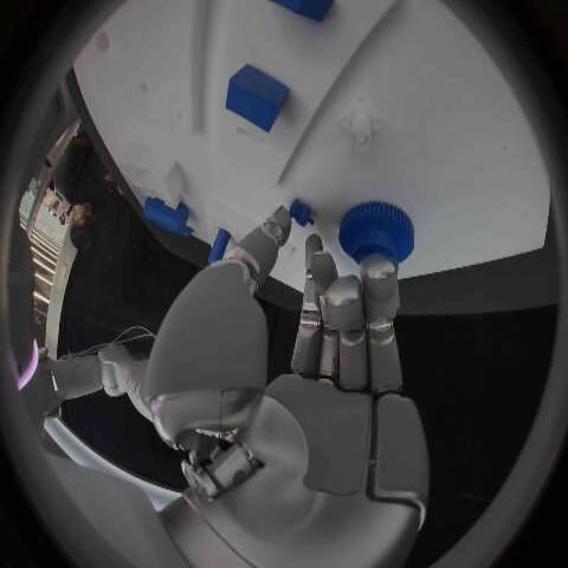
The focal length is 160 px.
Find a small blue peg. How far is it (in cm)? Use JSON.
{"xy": [303, 212], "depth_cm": 11.8}
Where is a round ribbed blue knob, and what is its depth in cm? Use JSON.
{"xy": [375, 228], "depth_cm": 9.8}
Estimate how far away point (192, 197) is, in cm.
16.7
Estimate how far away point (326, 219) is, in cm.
13.1
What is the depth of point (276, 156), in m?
0.088
